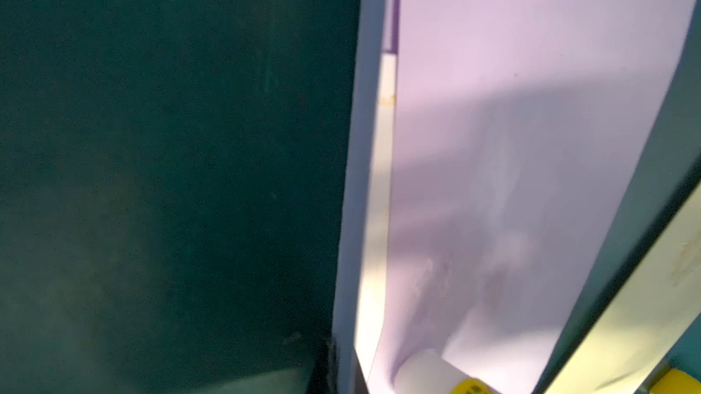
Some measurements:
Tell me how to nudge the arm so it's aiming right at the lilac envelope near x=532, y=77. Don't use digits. Right: five centimetres; up: seven centimetres.
